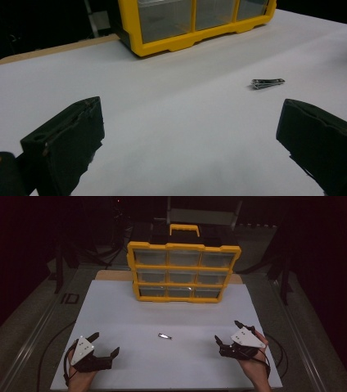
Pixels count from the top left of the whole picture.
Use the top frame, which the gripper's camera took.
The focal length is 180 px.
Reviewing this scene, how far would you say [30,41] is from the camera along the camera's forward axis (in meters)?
1.31

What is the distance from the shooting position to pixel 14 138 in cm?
19.8

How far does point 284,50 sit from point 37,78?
0.47 metres

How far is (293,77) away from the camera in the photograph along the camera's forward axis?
0.28 metres

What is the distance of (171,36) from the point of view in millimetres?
357

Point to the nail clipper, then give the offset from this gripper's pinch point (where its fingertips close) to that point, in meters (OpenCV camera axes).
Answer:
[268,83], offset (0.131, -0.029, 0.150)

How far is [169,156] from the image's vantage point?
0.18m

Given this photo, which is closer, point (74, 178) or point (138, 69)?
point (74, 178)

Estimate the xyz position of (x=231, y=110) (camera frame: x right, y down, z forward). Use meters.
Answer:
(0.075, 0.015, 0.231)

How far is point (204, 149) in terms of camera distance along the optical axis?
0.607 feet

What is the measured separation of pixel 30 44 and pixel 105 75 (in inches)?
56.86

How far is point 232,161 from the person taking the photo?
0.573ft

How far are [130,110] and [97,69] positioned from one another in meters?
0.13

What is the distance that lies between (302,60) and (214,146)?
27.0cm

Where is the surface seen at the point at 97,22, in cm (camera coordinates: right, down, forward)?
(-63.9, -63.4, 147.3)

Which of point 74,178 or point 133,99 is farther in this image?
point 133,99

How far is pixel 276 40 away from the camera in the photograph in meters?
0.40

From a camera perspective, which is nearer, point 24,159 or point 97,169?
point 24,159
